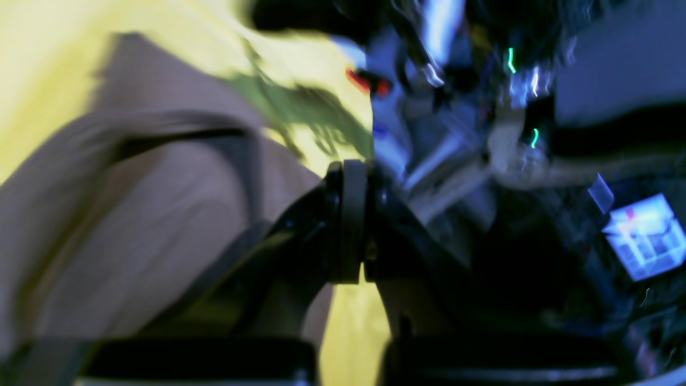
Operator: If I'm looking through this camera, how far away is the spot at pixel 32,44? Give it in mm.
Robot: 170 mm
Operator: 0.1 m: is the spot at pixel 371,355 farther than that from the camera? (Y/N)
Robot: Y
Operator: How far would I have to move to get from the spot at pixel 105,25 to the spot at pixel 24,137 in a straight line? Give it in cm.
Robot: 11 cm
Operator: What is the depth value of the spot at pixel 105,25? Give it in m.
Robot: 0.21 m
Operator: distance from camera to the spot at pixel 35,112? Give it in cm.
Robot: 16 cm
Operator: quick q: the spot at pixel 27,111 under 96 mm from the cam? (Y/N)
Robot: N
